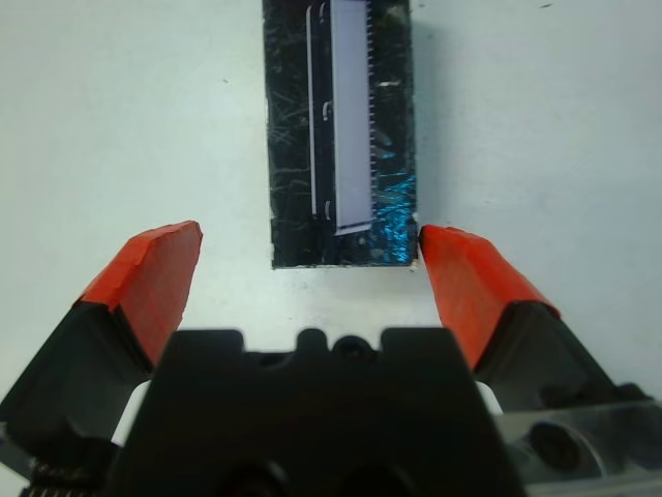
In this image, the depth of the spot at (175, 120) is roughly 190 millimeters.
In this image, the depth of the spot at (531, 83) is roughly 128 millimeters.
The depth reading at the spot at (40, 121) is 229 millimeters.
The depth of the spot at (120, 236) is 210 millimeters.
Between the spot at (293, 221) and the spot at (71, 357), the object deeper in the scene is the spot at (293, 221).
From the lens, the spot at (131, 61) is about 198 millimeters away.
